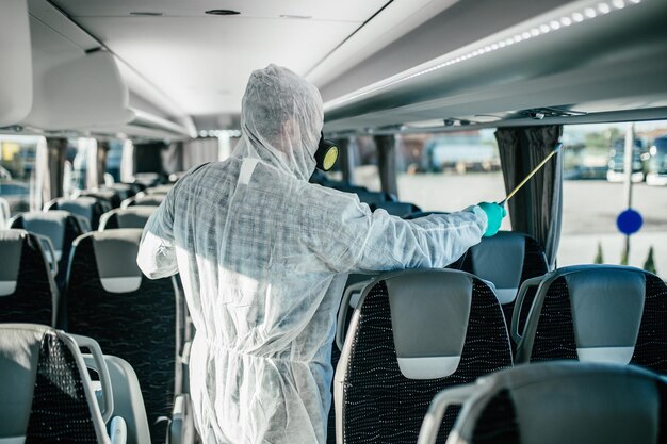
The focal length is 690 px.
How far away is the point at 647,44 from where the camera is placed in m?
2.05

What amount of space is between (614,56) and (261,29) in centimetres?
320

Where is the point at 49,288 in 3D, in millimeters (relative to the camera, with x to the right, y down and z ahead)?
(-1590, 370, 3852)

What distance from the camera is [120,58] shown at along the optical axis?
20.8ft

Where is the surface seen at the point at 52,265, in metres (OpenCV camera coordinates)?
(-2.02, 0.32, 4.96)

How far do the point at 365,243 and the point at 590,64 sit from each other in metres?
1.06

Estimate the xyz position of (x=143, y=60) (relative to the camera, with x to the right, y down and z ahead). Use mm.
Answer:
(-1817, -1547, 6570)

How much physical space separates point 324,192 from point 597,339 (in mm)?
1147

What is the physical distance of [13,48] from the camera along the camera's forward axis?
280 centimetres

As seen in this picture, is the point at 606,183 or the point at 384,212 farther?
the point at 606,183

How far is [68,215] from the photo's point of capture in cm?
604

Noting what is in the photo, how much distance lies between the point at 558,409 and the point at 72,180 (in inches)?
649

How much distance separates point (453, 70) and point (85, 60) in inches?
135

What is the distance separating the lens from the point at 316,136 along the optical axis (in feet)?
7.83

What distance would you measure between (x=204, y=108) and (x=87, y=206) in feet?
19.1

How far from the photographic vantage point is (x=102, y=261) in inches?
147

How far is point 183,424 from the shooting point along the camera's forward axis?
132 inches

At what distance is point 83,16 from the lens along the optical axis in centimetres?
432

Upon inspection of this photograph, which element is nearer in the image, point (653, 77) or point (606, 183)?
point (653, 77)

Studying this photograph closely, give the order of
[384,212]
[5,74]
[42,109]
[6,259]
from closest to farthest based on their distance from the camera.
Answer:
[384,212]
[5,74]
[6,259]
[42,109]

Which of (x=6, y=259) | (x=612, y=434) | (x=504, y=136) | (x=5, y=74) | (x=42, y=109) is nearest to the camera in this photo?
(x=612, y=434)

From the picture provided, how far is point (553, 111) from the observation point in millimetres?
4035

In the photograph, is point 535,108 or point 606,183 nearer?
point 535,108
